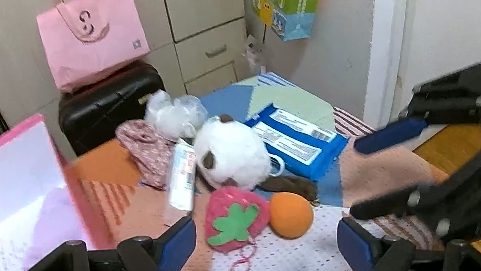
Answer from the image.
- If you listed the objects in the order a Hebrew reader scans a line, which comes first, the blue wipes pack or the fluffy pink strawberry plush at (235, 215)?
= the blue wipes pack
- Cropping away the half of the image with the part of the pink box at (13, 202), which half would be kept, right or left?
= right
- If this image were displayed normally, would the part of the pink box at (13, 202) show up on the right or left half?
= left
